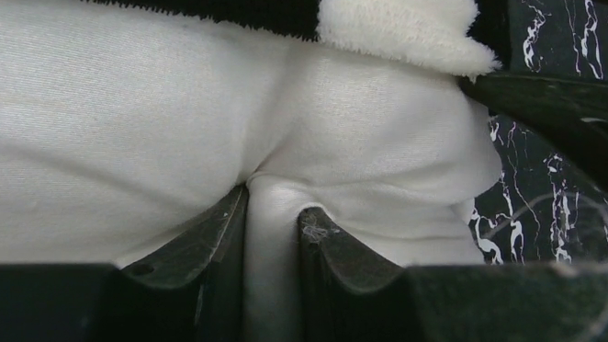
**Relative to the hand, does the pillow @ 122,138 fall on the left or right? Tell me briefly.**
Looks like left.

